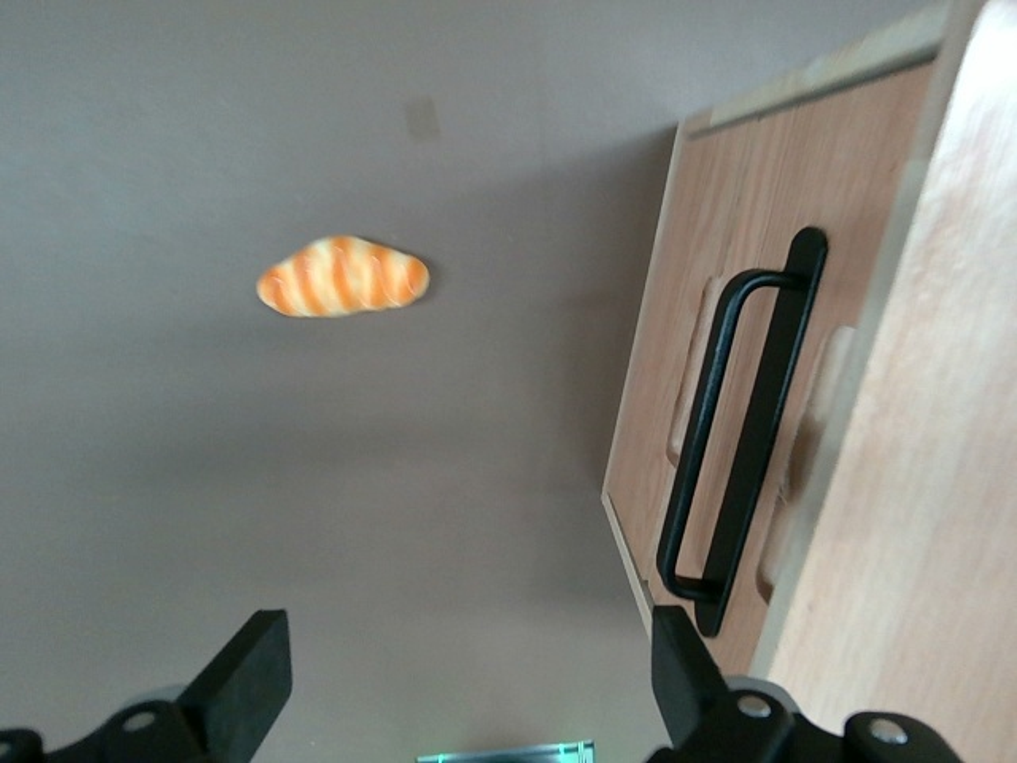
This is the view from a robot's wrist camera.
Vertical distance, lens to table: 53 cm.
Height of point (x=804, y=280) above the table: 27 cm.
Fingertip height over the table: 39 cm.
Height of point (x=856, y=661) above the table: 33 cm.
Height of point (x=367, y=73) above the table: 0 cm.
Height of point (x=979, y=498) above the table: 33 cm.
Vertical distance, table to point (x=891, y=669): 33 cm.
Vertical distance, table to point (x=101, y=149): 0 cm.
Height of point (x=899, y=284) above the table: 33 cm.
